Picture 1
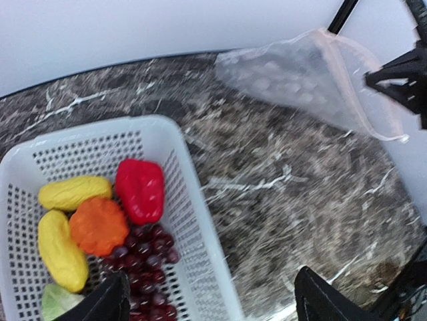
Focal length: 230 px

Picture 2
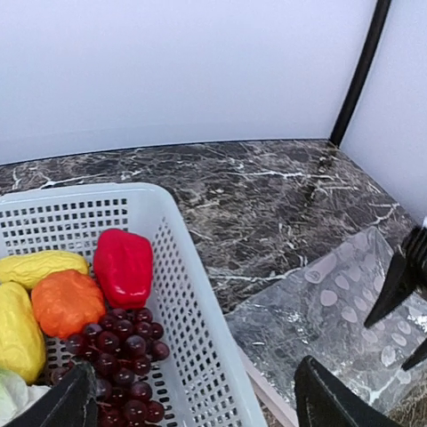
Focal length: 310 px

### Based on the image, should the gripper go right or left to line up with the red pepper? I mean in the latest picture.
left

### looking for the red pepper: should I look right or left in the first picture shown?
left

